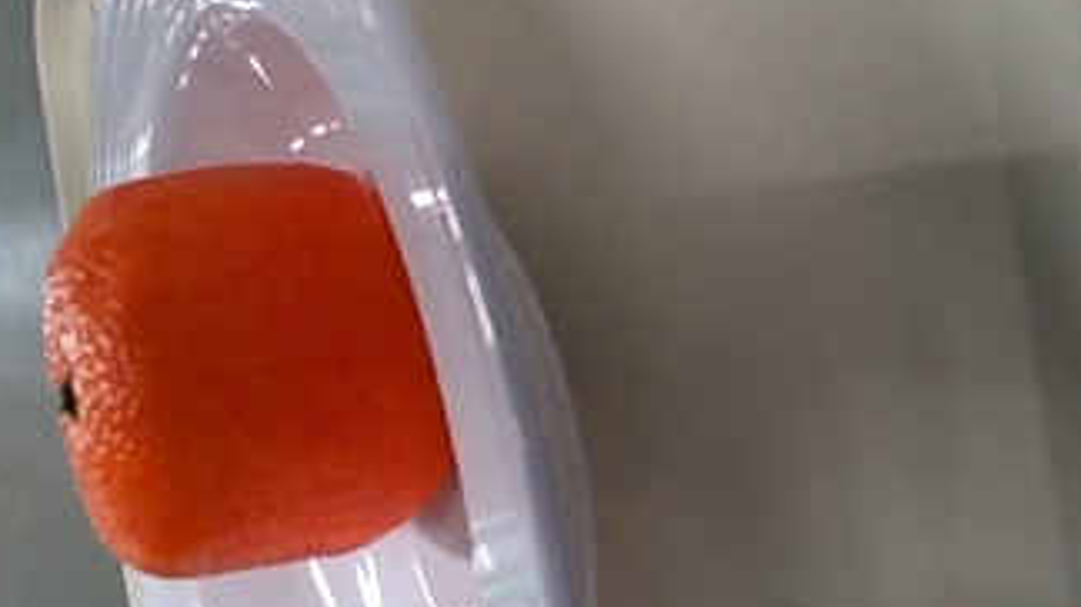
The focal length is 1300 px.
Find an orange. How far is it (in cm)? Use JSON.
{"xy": [231, 325], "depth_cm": 18.3}
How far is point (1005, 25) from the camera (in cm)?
13.9
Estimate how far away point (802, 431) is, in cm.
17.3
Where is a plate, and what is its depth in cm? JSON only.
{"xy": [248, 35], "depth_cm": 21.7}
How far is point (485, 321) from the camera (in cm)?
12.6
